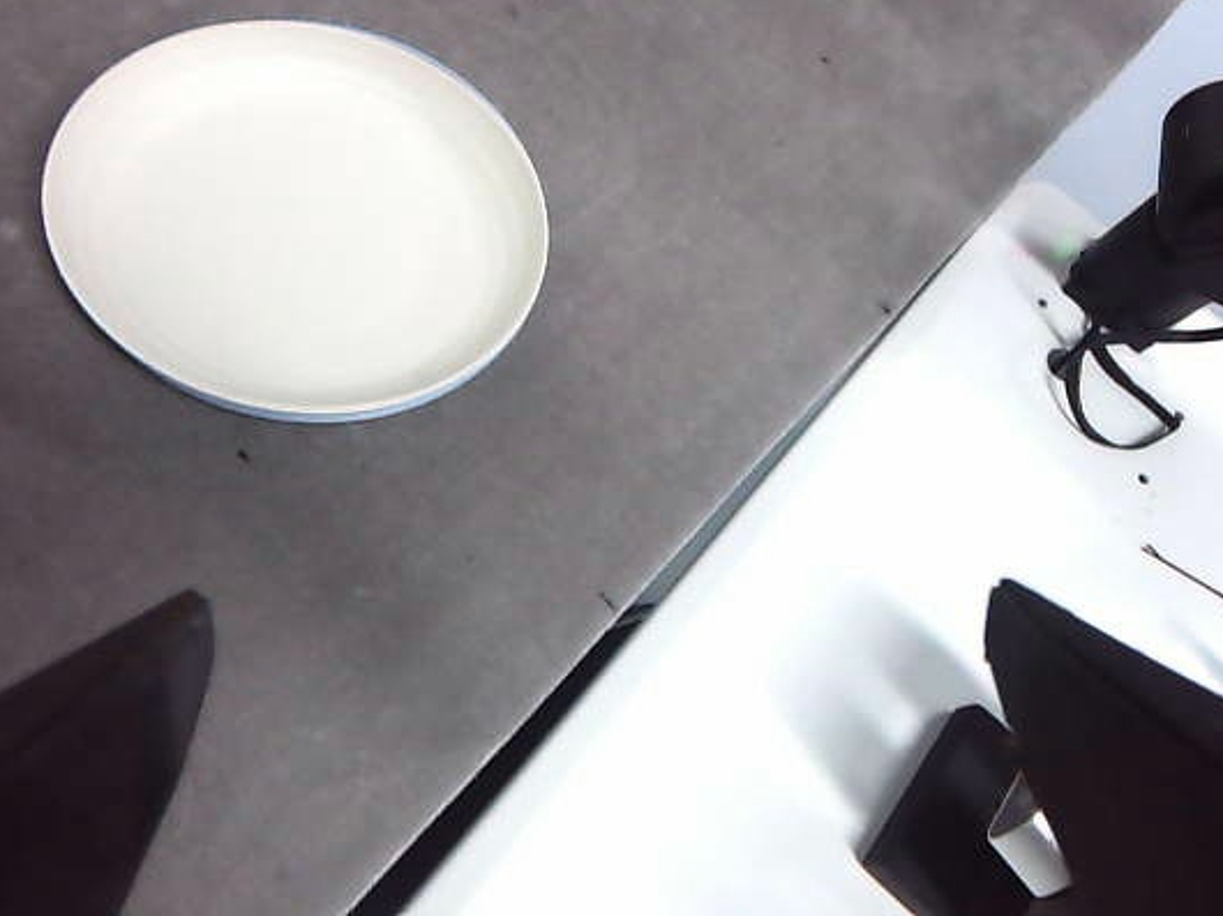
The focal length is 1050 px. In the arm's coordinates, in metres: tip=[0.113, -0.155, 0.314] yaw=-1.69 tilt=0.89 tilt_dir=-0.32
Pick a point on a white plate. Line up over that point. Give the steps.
White plate: pixel (291, 211)
Where the gripper would land: (414, 838)
Offset right in the picture ≈ -0.075 m
Offset up in the picture ≈ 0.250 m
Picture right, in the arm's axes = (cos(yaw), sin(yaw)) = (cos(-1.69), sin(-1.69)) = (-0.119, -0.993)
Picture up, in the arm's axes = (-sin(yaw), cos(yaw)) = (0.993, -0.119)
Move = offset right × picture right + offset up × picture up = -0.075 × (-0.119, -0.993) + 0.250 × (0.993, -0.119) = (0.257, 0.045) m
Target = tip + move = (0.113, -0.155) + (0.257, 0.045) = (0.370, -0.110) m
Distance to move = √(0.257² + 0.045²) = 0.261 m
Lined up to begin with (within 0.02 m)? 0.261 ≥ 0.02, so no
